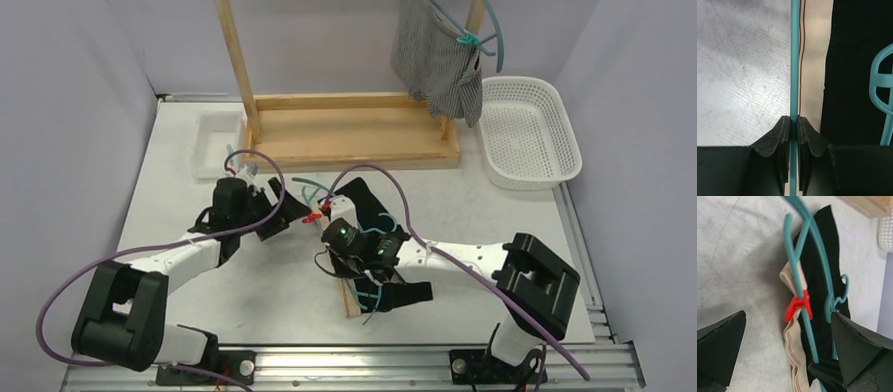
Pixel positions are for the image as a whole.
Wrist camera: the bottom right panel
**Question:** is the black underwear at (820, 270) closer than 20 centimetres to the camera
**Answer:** no

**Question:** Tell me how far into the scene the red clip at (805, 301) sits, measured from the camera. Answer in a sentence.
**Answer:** From the viewpoint of this photo, the red clip at (805, 301) is 17.3 centimetres away.

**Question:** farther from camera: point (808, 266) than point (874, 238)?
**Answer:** no

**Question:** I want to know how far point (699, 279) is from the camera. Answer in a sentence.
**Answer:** Looking through the camera, point (699, 279) is about 15.9 centimetres away.

